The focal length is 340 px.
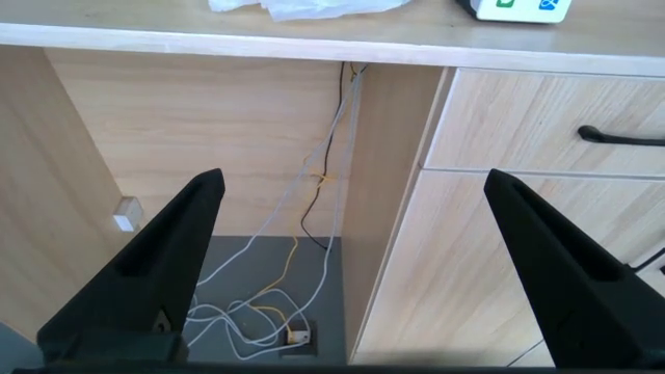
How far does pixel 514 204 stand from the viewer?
11.5cm

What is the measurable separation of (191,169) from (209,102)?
270 mm

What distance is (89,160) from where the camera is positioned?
3.247 ft

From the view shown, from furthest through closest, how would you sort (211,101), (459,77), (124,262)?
(211,101)
(459,77)
(124,262)

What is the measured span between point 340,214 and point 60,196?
818 mm

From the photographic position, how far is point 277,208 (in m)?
1.230

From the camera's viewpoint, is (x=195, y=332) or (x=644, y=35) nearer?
(x=644, y=35)

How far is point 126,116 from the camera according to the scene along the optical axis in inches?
37.43

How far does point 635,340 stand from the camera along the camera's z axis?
0.228ft

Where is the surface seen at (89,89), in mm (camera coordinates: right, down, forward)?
(-641, -279, 891)

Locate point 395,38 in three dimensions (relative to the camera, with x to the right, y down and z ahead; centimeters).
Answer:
(5.4, -14.1, 30.8)

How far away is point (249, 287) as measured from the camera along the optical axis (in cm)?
120.5

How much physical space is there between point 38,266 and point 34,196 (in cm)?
17.0

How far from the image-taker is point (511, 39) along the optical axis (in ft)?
1.071

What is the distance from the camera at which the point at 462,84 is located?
0.333 m

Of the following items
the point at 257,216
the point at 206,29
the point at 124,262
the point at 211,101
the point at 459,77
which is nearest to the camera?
the point at 124,262

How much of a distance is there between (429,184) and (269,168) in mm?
745

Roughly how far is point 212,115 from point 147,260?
946 millimetres

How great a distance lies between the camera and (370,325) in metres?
0.752

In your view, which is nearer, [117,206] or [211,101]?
[211,101]

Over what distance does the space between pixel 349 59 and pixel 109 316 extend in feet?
0.923

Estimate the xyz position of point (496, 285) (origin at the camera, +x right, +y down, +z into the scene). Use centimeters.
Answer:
(29.2, 16.1, 63.1)

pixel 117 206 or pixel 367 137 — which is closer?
pixel 367 137
